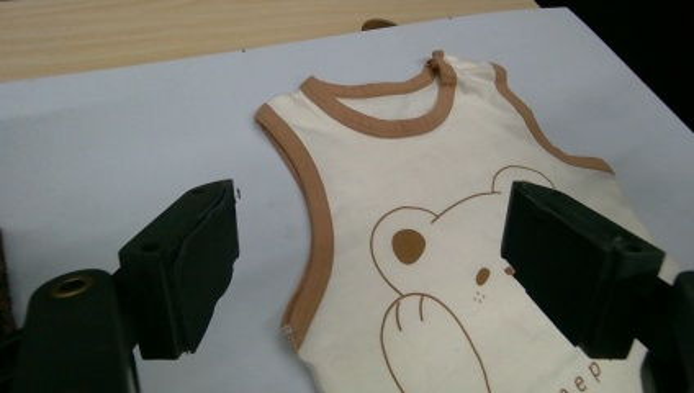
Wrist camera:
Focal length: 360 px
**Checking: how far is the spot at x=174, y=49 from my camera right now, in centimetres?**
The spot at x=174, y=49 sits about 26.9 cm away.

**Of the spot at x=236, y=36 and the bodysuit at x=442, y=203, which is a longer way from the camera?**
The spot at x=236, y=36 is the farther one.

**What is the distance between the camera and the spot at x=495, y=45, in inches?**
Roughly 13.5 in from the viewpoint.

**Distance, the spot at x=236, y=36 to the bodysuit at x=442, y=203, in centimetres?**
Close to 21.4 cm.

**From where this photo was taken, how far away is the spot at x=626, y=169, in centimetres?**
The spot at x=626, y=169 sits about 30.8 cm away.

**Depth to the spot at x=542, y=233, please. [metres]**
I'd say 0.082 m.

